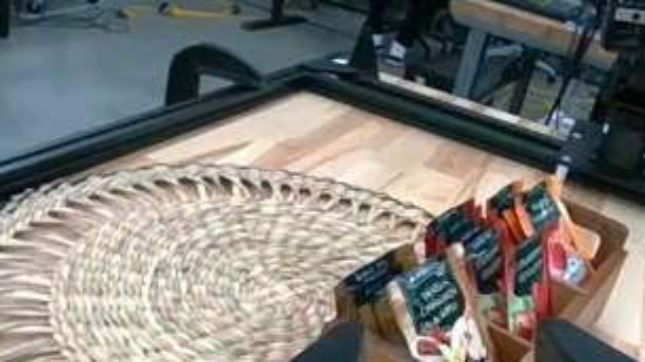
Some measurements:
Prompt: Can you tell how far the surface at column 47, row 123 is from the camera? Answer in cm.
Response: about 266.7 cm

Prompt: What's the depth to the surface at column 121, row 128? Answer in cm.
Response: about 55.3 cm

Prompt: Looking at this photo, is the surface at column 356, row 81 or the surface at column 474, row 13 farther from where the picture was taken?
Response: the surface at column 474, row 13

